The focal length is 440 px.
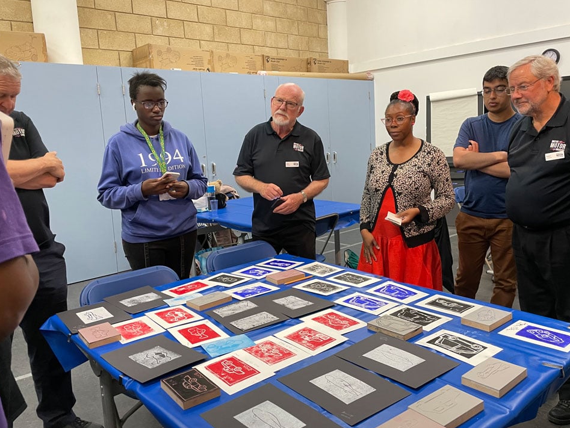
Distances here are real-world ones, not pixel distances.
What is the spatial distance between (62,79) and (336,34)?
15.9 ft

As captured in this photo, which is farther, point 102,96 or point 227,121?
point 227,121

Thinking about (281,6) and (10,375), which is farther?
(281,6)

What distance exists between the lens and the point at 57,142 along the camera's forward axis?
4.51m

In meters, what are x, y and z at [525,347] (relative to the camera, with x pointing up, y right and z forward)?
(-0.38, 0.68, 1.24)

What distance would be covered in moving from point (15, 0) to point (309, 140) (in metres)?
4.14

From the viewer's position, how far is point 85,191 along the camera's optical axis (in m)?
4.69

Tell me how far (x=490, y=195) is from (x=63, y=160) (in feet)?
13.0

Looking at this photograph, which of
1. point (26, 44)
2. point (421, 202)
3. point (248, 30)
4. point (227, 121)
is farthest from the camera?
point (248, 30)

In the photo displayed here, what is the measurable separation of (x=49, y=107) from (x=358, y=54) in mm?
5103

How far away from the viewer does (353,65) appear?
7678 millimetres

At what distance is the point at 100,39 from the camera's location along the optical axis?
5.46 m

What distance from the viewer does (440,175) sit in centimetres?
237

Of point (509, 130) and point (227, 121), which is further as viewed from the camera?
point (227, 121)

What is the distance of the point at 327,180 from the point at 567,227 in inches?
53.8

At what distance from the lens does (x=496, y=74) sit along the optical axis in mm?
2553

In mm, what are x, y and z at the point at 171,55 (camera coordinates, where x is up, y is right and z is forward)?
(1940, -1378, 5392)

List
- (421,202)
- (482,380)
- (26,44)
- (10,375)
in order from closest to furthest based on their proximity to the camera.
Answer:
1. (482,380)
2. (10,375)
3. (421,202)
4. (26,44)

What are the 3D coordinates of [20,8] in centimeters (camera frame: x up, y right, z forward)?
(225, -288, 486)

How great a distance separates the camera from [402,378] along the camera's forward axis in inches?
43.7

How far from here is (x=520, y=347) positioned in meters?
1.24

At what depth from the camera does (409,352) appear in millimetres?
1236

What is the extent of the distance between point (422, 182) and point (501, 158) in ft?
2.05
